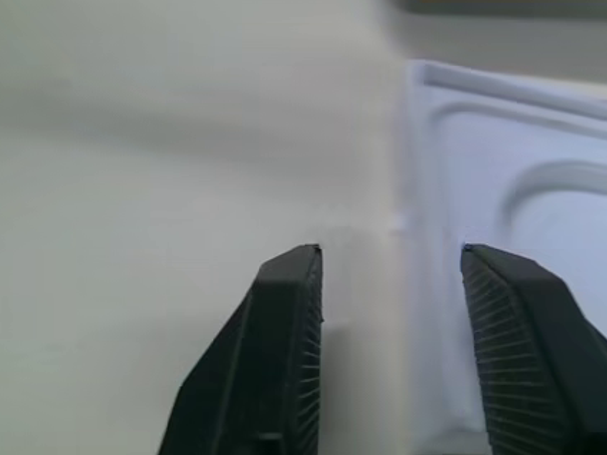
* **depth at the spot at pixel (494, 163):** 0.123 metres
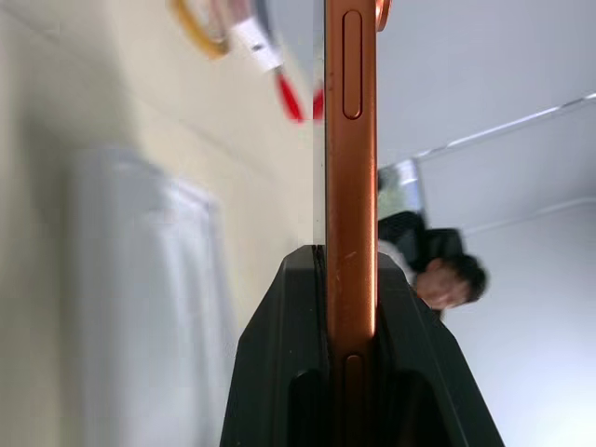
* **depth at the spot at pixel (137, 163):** 0.212 metres
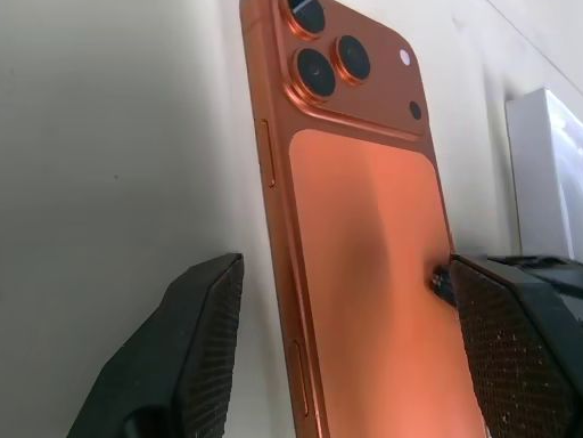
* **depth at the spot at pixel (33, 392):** 0.077 metres
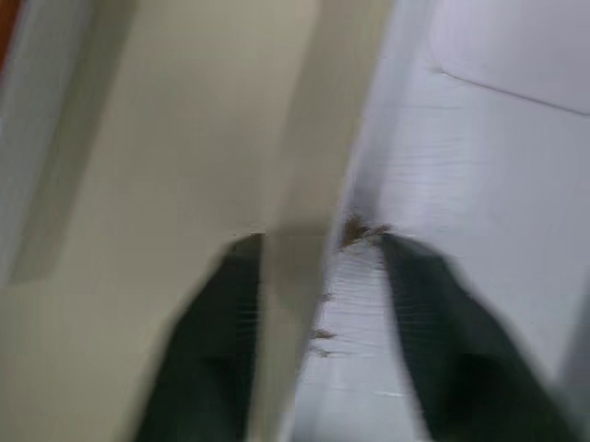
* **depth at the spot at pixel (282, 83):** 0.107 metres
